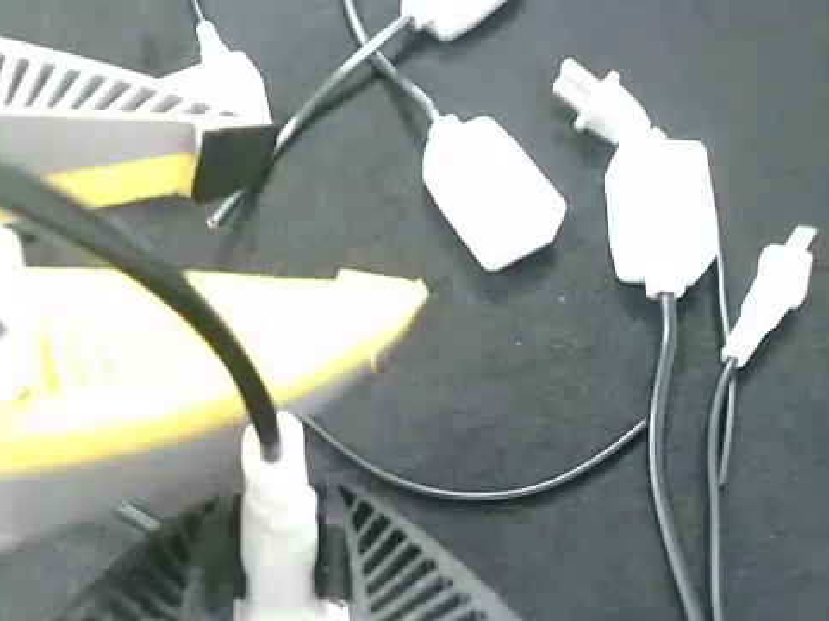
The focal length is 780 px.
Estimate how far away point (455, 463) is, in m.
0.249
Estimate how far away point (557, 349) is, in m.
0.262
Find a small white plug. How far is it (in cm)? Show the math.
Pixel: (785, 266)
Edges: (751, 287), (799, 306)
Apparent size = sqrt((799 - 751)**2 + (306 - 287)**2) = 52 px
Actual size ~ 1.6 cm
Depth = focal length * actual size / apparent size = 780 * 1.6 / 52 = 24.0 cm
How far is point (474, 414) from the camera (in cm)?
25.5
